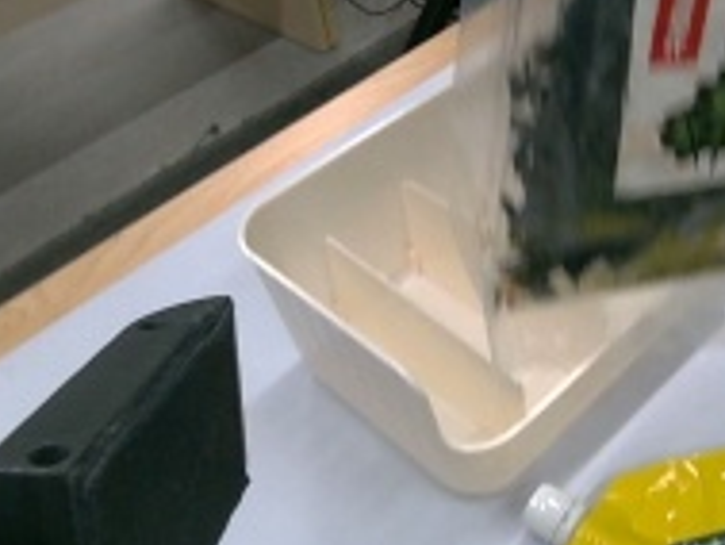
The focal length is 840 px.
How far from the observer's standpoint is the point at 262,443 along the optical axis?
1.269ft

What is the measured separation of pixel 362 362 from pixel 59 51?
1.88m

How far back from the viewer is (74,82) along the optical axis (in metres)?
1.87

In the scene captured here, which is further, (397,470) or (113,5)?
(113,5)

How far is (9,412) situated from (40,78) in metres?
1.64

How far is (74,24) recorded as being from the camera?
2063 mm

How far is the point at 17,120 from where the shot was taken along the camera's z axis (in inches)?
70.87

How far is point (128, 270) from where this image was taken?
0.51 m

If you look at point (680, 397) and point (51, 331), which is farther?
point (51, 331)

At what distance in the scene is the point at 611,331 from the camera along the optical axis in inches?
13.13

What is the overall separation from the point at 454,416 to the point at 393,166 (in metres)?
0.12

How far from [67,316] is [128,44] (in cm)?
162.6

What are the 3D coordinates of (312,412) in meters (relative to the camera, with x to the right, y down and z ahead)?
(-0.022, 0.066, 0.394)

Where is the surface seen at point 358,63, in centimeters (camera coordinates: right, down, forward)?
(-0.1, -43.5, 176.4)

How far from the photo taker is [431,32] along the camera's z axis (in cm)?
152.0

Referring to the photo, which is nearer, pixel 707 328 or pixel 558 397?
pixel 558 397

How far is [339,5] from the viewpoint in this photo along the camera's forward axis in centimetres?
185.2
